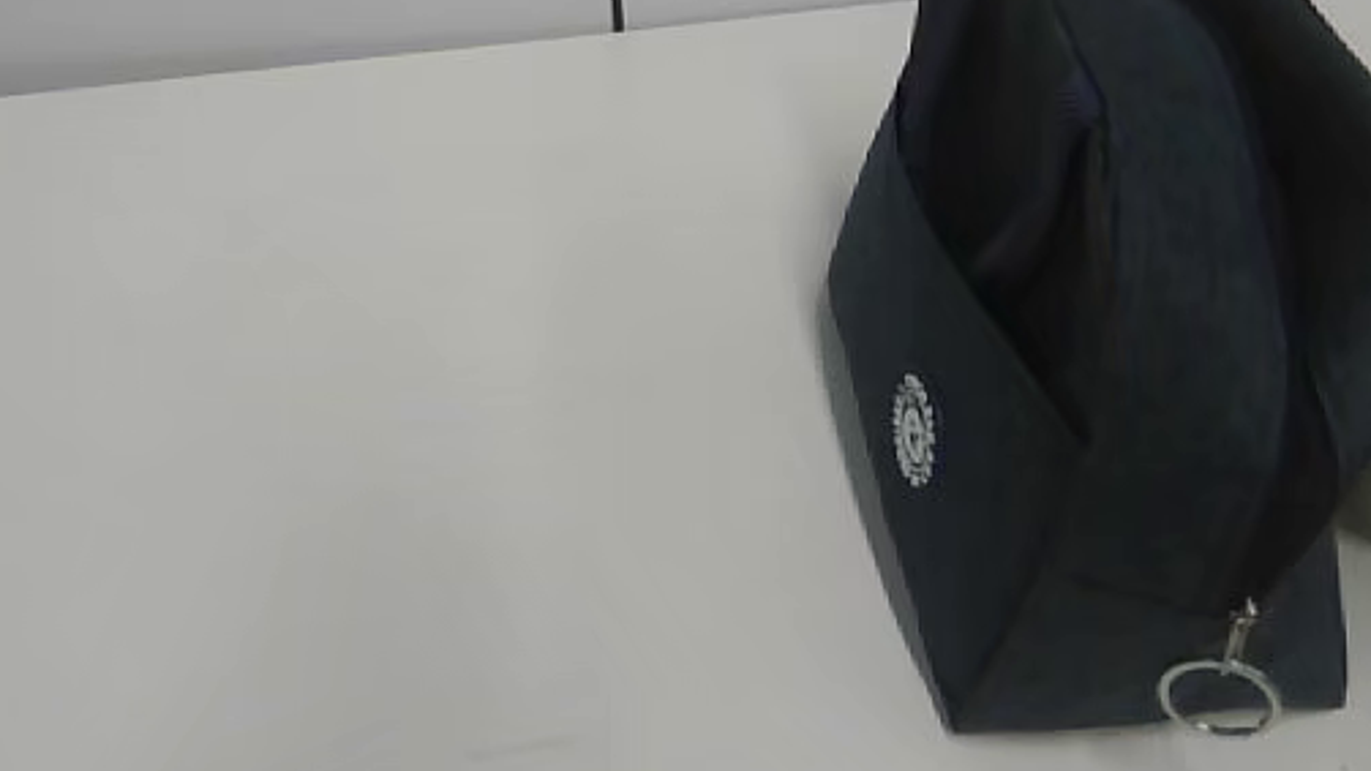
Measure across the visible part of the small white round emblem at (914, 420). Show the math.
Physical span: about 3.3 cm
Opposite edges: (914, 377), (914, 486)
Span in pixels = 486 - 377 = 109 px
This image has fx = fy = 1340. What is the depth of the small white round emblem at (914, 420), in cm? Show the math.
Depth = focal length * physical span / span in pixels = 1340 * 3.3 / 109 = 40.6 cm
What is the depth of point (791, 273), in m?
0.545
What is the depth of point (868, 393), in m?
0.444
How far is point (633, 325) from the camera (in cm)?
51.8
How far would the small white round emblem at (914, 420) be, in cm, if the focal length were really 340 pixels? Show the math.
Depth = focal length * physical span / span in pixels = 340 * 3.3 / 109 = 10.3 cm
